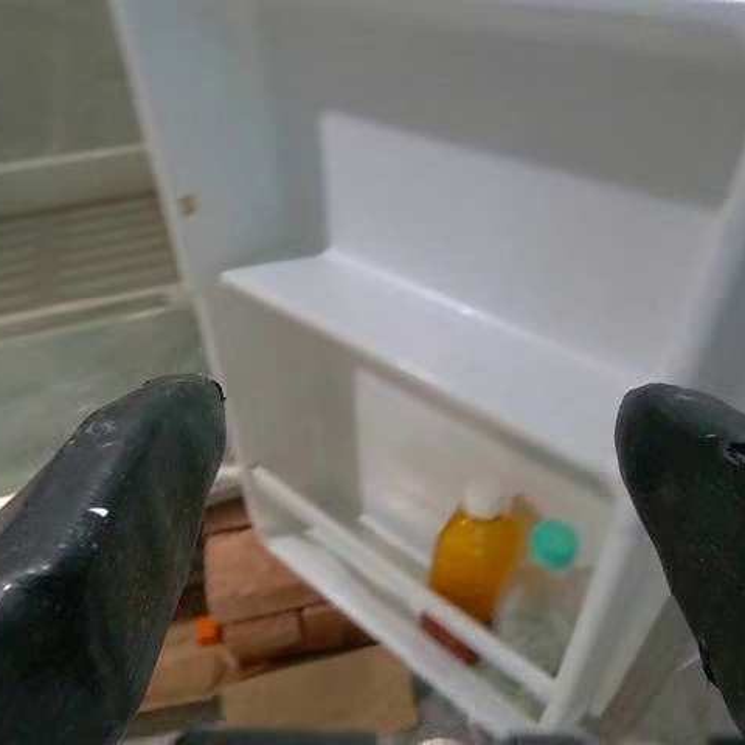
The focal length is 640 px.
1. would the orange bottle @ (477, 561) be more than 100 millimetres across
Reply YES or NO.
NO
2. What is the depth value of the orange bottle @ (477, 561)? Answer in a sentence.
The camera is separated from the orange bottle @ (477, 561) by 0.46 metres.
